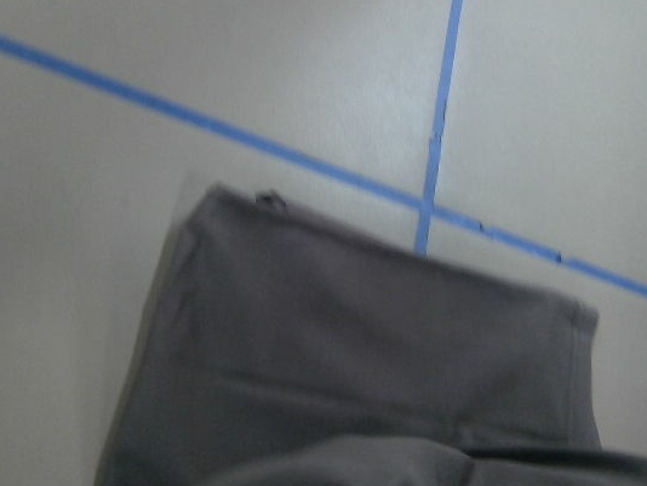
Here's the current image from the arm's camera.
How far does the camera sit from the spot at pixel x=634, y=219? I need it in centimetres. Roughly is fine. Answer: 49 cm
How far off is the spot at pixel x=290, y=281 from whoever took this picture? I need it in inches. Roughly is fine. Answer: 14 in
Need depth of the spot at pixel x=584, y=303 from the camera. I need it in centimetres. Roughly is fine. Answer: 45 cm
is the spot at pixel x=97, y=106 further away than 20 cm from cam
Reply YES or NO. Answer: YES
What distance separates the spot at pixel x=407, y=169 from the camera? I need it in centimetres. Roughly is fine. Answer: 42 cm
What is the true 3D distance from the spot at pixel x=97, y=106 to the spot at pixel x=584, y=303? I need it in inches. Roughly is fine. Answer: 15 in
